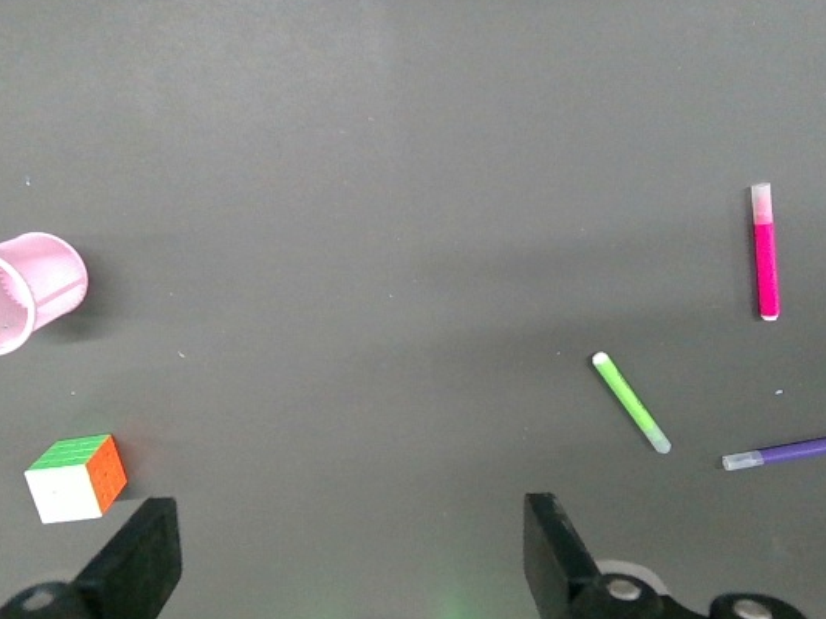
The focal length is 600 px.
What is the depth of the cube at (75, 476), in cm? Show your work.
Physical span ≈ 8.4 cm
Edges: (64, 440), (88, 517)
Apparent span = sqrt((88 - 64)^2 + (517 - 440)^2) = 81 px
Distance from the camera = focal length * physical span / apparent span = 600 * 8.4 / 81 = 62.2 cm
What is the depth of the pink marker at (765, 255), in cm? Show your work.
Physical span ≈ 13.0 cm
Edges: (760, 185), (770, 319)
Apparent span = sqrt((770 - 760)^2 + (319 - 185)^2) = 134 px
Distance from the camera = focal length * physical span / apparent span = 600 * 13.0 / 134 = 58.2 cm
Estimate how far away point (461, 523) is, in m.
0.652
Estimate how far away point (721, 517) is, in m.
0.647
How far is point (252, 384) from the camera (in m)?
0.604
